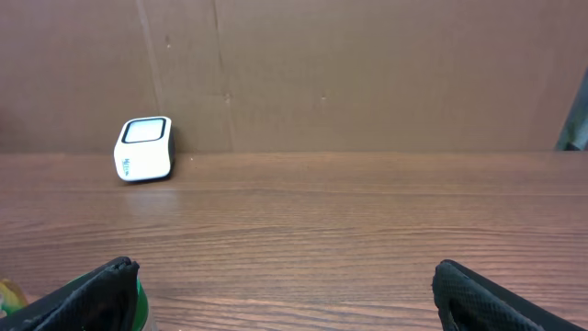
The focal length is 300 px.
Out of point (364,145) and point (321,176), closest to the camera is point (321,176).
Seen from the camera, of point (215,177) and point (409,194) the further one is point (215,177).
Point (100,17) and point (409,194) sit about 0.638 m from each other.
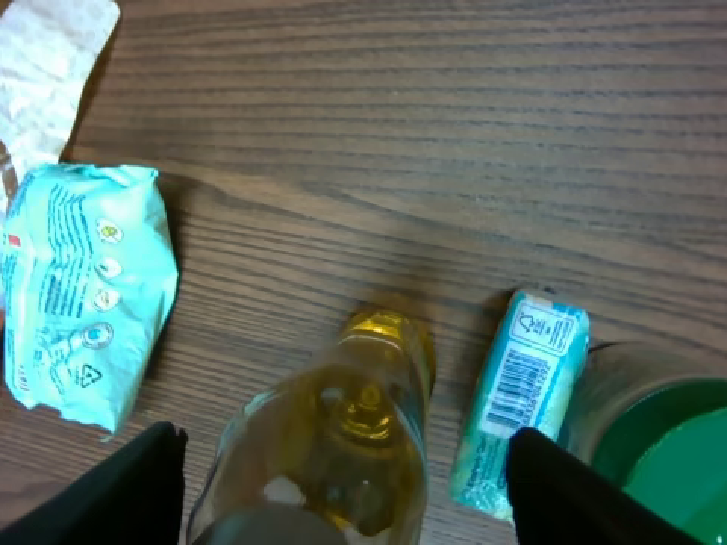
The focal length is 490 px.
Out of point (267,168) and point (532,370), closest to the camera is point (532,370).
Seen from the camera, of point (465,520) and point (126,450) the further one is point (465,520).
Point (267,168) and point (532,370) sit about 0.139 m from each other.
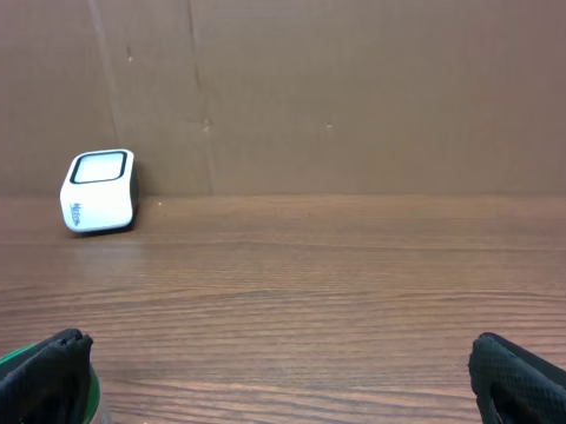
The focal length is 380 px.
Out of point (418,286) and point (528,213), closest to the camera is point (418,286).
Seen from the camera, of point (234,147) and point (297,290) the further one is point (234,147).
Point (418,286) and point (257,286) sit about 0.172 m from each other.
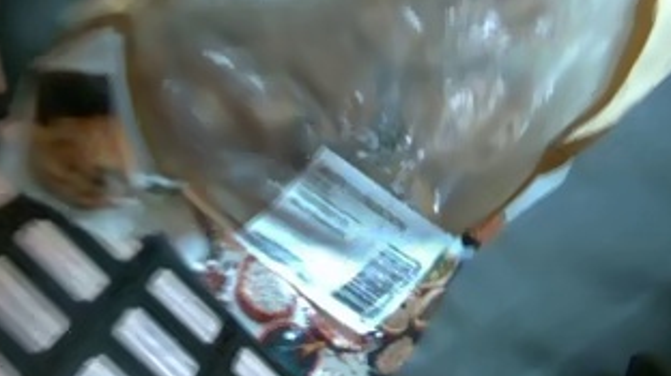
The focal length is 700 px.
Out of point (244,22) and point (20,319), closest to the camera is point (20,319).
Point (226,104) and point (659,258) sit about 0.140 m from each other.
